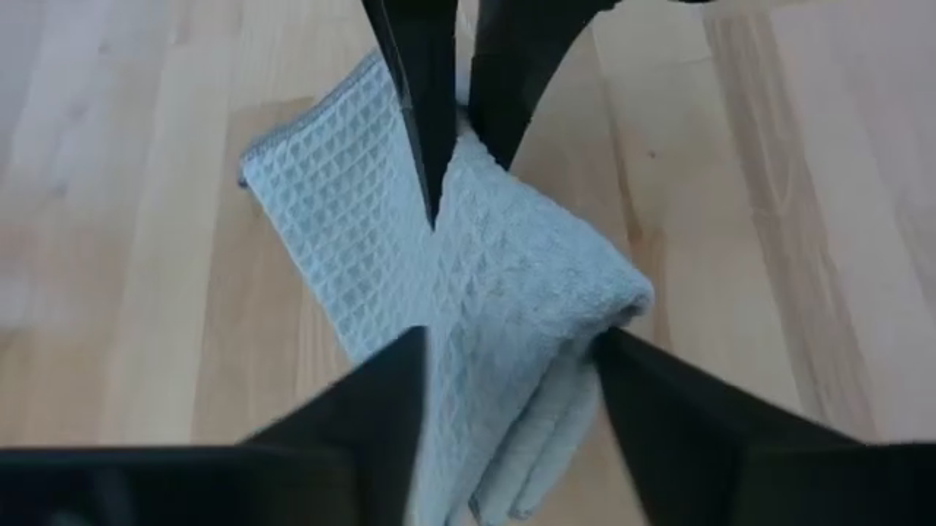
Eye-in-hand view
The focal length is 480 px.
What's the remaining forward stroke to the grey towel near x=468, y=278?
14 millimetres or so.

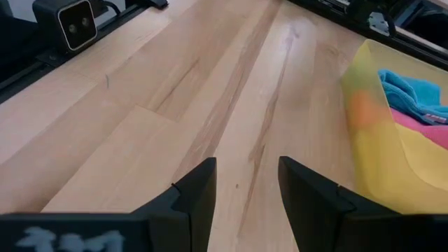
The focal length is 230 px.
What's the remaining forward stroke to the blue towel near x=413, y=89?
241 millimetres or so.

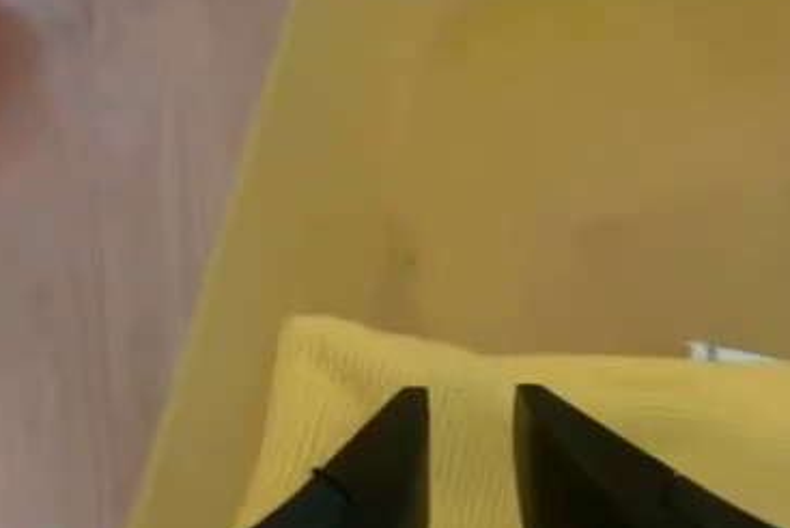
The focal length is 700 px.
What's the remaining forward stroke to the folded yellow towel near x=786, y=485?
21 millimetres or so.

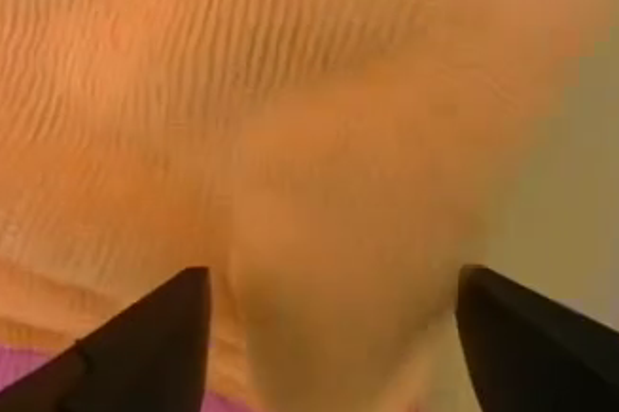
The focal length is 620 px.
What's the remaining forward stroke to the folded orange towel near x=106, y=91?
34 millimetres or so.

